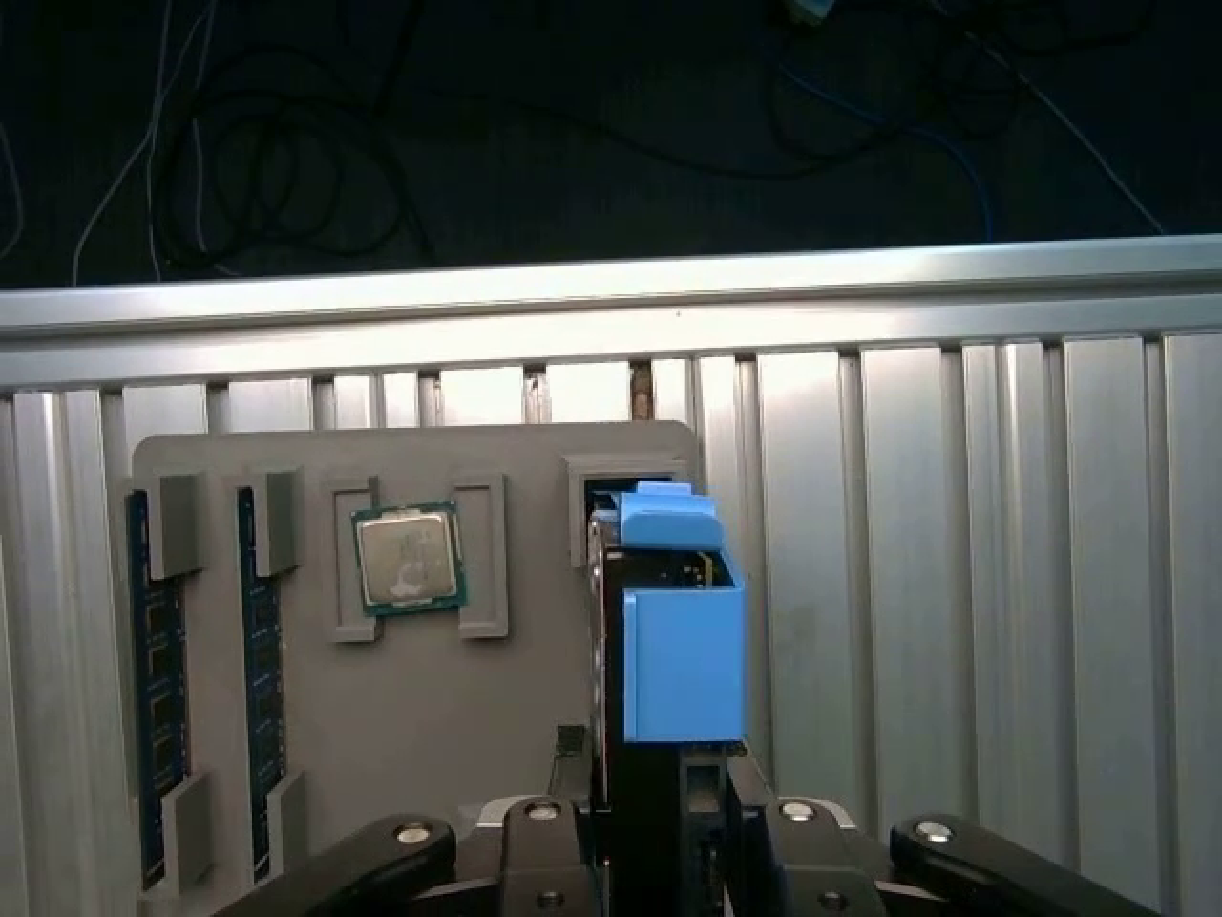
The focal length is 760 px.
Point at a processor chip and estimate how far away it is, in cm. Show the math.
Pixel: (409, 558)
Opposite edges: (403, 507), (415, 610)
Span in the image = √((415 - 403)² + (610 - 507)²) = 104 px
Real span ≈ 3.6 cm
Distance = focal length · real span / span in the image = 760 · 3.6 / 104 = 26.3 cm
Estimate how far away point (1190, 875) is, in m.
0.297
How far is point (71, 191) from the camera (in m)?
1.099
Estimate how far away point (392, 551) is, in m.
0.264
